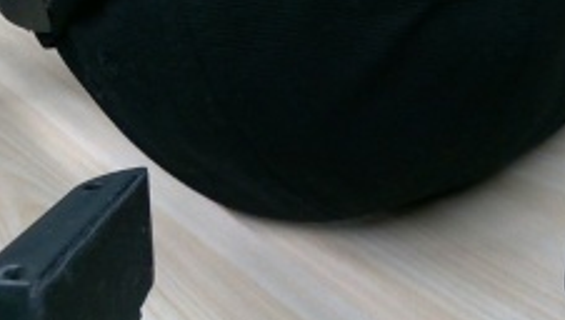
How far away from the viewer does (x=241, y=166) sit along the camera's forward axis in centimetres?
15.5

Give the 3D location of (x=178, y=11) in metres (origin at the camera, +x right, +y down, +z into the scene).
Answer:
(-0.025, -0.035, 0.130)

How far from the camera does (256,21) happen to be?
127 millimetres

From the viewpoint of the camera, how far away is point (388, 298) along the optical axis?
16.2cm

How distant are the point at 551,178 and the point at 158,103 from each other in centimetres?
12.7

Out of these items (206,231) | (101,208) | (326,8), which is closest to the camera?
(101,208)

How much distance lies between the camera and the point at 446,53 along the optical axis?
0.424 feet

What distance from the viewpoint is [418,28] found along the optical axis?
126 mm

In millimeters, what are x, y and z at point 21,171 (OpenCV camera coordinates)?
(-127, 5, 270)

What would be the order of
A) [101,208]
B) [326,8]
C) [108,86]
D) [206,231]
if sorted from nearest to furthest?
[101,208], [326,8], [108,86], [206,231]

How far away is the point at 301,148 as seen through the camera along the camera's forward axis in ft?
0.469

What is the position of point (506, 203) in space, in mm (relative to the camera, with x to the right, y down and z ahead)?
(73, 14, 174)

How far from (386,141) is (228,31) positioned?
0.161 feet

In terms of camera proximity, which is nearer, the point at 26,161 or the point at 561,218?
the point at 561,218

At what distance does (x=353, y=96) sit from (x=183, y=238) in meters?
0.101

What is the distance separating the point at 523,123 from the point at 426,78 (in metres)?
0.038

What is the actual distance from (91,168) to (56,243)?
0.193 metres

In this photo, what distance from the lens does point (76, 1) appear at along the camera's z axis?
0.146 metres

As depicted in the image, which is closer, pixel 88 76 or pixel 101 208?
pixel 101 208

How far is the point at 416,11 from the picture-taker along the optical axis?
12.4 cm

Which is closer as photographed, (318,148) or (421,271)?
(318,148)

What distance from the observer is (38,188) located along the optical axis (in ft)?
0.837

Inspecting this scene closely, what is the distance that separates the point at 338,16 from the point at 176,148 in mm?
67
